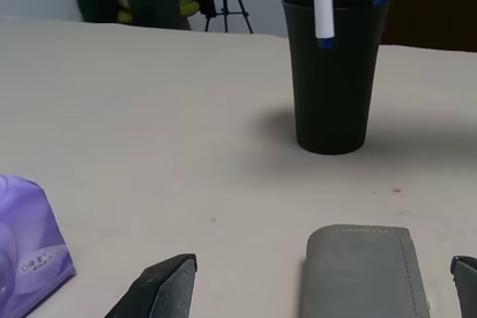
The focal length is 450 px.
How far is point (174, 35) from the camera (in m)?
0.791
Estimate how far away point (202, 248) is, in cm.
28.1
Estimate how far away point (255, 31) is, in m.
2.350
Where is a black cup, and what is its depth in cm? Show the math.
Location: (333, 78)
Endpoints: (292, 74), (375, 72)
Apparent size = √((375 − 292)² + (74 − 72)²) = 83 px
Actual size ≈ 6.5 cm
Distance = focal length × actual size / apparent size = 450 × 6.5 / 83 = 35.2 cm
